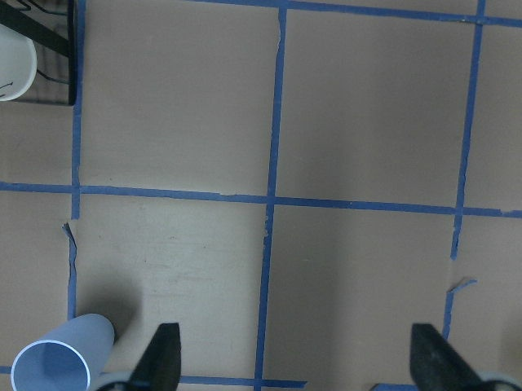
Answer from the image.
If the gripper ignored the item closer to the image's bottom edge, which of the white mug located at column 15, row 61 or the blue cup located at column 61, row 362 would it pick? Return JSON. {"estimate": "the white mug"}
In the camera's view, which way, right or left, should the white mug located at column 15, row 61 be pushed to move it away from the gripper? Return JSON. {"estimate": "left"}
